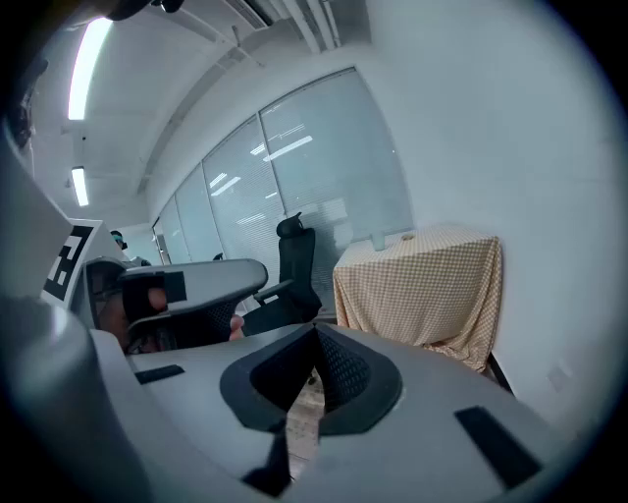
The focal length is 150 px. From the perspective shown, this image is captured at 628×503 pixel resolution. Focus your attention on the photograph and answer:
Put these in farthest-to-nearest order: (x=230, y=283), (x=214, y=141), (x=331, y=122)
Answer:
(x=214, y=141), (x=331, y=122), (x=230, y=283)

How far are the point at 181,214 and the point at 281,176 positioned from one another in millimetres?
2031

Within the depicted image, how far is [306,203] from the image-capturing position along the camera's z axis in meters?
1.307

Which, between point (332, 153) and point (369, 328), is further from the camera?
point (332, 153)

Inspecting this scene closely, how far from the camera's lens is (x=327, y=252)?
1.361 meters

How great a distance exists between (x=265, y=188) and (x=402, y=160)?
4.113ft

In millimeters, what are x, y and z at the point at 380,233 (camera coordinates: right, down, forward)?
(347, -93, 752)

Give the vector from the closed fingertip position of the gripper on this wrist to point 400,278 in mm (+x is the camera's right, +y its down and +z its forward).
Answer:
(394, 73, 505)

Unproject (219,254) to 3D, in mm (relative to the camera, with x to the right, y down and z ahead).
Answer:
(-979, 43, 1366)

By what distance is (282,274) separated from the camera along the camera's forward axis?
49.85 inches

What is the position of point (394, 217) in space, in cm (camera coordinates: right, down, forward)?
(64.9, -26.9, 110.9)

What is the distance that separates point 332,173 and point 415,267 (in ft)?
3.247

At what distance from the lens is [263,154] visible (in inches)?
51.40

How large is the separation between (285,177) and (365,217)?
2.714 feet

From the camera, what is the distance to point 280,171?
1306 mm

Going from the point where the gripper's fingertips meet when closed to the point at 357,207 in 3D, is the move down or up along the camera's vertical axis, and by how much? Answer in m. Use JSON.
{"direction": "up", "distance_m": 0.411}

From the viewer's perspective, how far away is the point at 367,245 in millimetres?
981

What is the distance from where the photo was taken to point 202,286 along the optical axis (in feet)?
0.294

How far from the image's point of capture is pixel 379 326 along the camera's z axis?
2.306 ft

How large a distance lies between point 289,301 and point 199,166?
7.285 feet

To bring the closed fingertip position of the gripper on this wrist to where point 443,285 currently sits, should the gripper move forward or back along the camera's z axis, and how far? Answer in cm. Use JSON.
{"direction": "forward", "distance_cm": 44.1}

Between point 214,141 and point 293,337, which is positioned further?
point 214,141

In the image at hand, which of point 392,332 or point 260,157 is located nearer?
point 392,332

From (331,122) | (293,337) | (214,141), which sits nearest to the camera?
(293,337)

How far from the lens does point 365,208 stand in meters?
1.169

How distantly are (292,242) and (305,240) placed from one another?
0.537 feet

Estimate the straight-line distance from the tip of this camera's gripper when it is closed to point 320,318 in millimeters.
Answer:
1599
